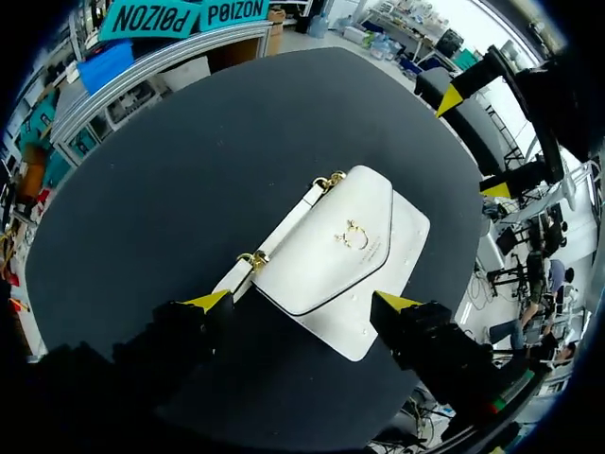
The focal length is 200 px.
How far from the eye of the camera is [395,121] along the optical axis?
399 millimetres

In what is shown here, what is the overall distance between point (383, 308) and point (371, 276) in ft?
0.336

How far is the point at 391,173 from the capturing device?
33.1 cm

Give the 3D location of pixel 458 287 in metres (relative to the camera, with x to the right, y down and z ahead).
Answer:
(0.314, 0.123, 0.295)

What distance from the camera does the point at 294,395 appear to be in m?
0.183

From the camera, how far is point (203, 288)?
0.669 feet

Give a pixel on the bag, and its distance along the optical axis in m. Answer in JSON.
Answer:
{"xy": [331, 250], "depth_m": 0.198}

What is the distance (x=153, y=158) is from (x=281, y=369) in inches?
13.62

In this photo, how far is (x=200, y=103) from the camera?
0.287m

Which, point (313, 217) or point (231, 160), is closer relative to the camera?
point (313, 217)

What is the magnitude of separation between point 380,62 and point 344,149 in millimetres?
3690

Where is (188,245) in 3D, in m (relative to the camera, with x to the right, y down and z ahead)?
(-0.138, 0.024, 0.215)

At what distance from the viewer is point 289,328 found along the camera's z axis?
0.213 m

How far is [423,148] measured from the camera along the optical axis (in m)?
0.395

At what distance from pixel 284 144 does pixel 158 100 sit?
998 mm

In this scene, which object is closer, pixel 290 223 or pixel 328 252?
pixel 328 252

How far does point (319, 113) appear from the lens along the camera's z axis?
0.338 m

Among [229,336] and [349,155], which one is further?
[349,155]
